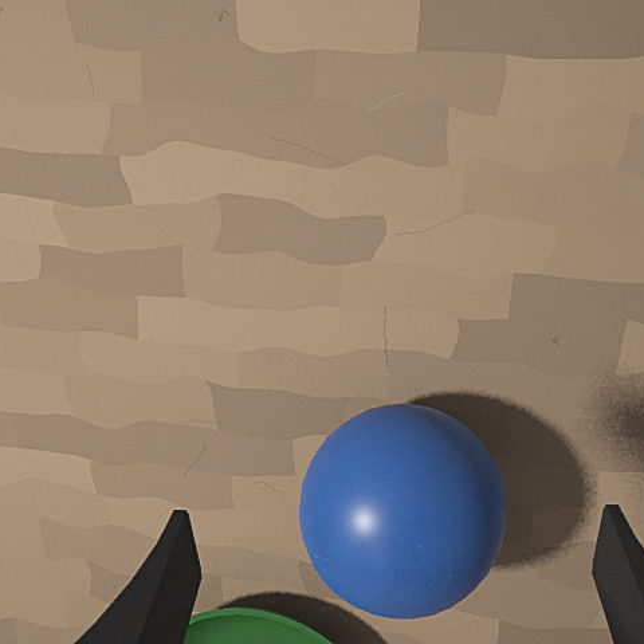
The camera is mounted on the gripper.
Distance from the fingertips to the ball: 0.070 metres.
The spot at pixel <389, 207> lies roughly 0.133 metres from the fingertips.
